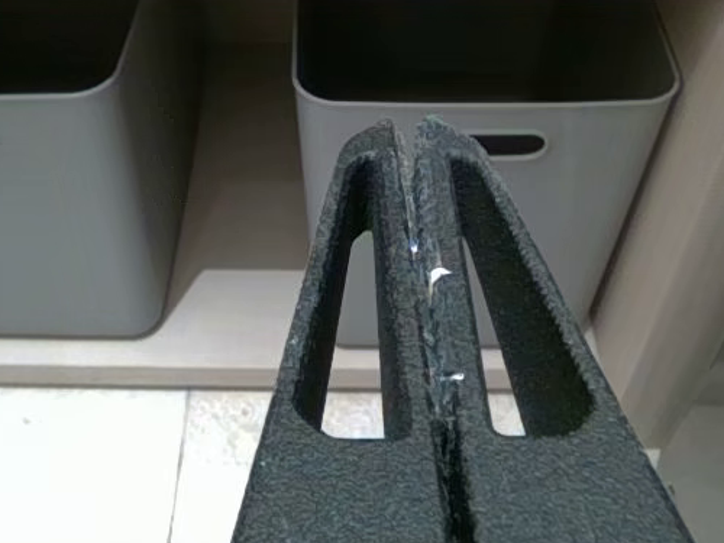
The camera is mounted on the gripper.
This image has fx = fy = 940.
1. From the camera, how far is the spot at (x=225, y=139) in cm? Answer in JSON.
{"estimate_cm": 99.2}
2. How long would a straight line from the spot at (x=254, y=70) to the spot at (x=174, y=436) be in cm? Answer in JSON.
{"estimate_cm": 44.2}
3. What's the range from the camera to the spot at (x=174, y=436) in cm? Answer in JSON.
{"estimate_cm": 82.4}
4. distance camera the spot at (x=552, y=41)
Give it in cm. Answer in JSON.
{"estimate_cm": 83.2}
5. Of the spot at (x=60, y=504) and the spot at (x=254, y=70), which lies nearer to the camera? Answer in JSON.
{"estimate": "spot at (x=60, y=504)"}
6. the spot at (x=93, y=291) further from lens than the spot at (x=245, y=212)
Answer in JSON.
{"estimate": false}
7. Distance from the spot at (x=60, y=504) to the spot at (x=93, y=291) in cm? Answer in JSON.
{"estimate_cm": 17.6}
